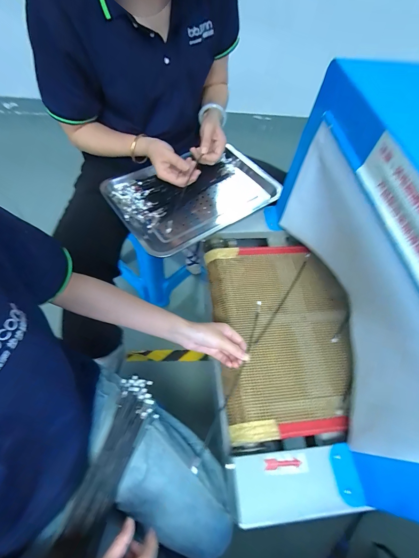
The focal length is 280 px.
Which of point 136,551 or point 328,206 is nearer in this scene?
point 136,551

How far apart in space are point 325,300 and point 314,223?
168 millimetres

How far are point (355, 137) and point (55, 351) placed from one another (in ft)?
1.65

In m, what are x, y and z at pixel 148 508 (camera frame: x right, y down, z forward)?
(-0.099, 0.374, 0.451)

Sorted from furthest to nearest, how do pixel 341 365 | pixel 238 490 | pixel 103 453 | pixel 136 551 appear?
pixel 341 365, pixel 103 453, pixel 238 490, pixel 136 551

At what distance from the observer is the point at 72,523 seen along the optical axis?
42.0 cm

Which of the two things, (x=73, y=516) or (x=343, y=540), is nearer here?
(x=73, y=516)

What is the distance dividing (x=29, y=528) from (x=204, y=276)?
979 mm

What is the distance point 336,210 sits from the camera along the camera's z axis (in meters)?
0.47

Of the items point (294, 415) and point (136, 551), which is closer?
point (136, 551)

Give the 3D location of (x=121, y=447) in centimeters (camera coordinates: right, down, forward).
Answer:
(-15.0, 29.0, 47.6)

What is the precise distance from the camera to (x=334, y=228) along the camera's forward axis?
50.2 cm

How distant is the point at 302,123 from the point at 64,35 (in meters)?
1.63

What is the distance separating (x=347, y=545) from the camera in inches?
32.96

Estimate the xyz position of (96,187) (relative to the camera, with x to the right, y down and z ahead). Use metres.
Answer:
(-0.320, -0.259, 0.784)

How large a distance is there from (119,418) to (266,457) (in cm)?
25.5

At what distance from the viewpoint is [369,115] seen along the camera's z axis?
0.37 meters

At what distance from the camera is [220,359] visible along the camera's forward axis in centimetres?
48.7

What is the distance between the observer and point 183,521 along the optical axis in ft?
1.44

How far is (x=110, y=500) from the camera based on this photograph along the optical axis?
44.7cm

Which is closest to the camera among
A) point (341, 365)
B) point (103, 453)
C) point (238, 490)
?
point (238, 490)

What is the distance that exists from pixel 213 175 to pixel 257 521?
71.5 cm

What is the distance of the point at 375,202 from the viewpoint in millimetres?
365
